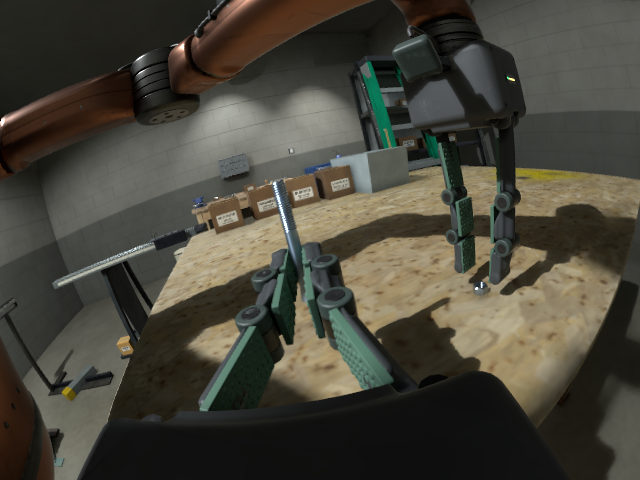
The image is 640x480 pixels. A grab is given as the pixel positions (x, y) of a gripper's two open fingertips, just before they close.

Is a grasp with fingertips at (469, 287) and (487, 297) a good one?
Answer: Yes

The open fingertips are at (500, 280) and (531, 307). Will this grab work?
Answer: No

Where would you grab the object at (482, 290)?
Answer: [[462, 290], [497, 291]]

